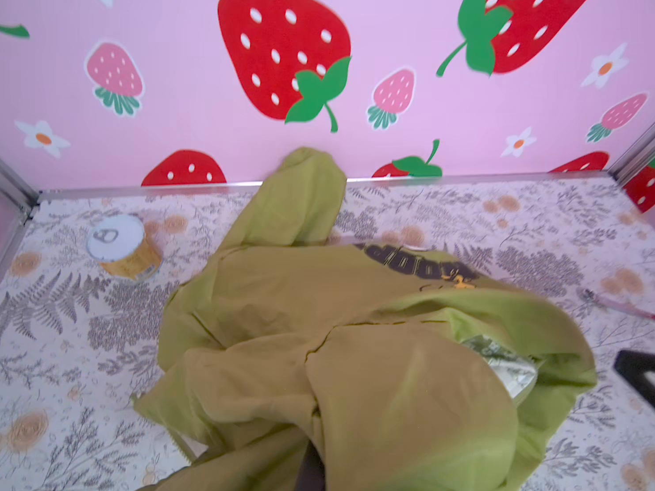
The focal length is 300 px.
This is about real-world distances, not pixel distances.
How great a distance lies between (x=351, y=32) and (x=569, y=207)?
50.2cm

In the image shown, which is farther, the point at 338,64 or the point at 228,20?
the point at 338,64

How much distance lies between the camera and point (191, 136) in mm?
516

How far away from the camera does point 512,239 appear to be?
0.517m

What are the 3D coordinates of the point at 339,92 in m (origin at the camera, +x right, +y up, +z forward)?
(0.019, 0.223, 0.481)

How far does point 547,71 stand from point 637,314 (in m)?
0.385

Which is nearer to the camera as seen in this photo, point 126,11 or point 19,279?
point 126,11

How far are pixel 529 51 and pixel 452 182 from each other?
8.45 inches

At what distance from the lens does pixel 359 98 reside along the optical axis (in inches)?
19.36

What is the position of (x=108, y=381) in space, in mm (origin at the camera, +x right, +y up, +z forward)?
(-276, -161, 373)

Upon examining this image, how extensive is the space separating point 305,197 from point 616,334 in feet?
1.681

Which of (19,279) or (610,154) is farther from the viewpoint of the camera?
(610,154)

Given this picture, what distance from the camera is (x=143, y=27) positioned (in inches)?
15.72

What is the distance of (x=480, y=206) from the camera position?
0.559m

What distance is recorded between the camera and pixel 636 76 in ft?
1.644

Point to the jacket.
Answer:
(381,399)

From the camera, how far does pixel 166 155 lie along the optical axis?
0.538 metres

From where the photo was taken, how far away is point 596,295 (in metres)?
0.457
